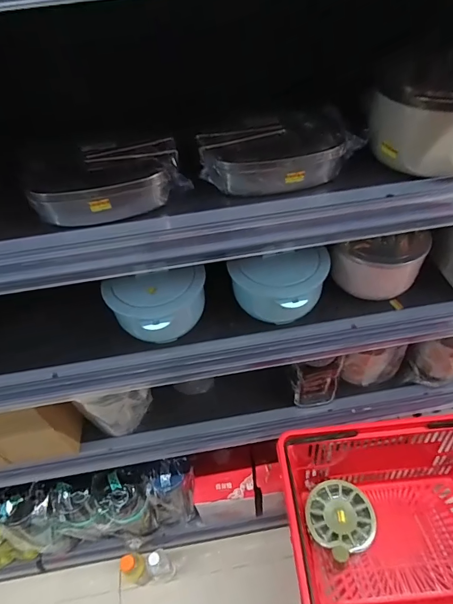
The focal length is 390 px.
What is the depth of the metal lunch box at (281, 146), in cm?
45.0
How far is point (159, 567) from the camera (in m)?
1.105
